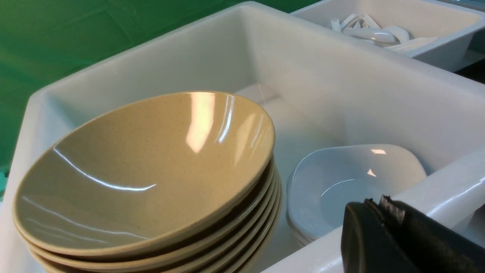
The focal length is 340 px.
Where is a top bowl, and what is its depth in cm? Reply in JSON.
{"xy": [145, 175], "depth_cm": 37.1}
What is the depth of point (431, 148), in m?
0.339
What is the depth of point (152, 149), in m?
0.379
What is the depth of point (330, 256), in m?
0.187
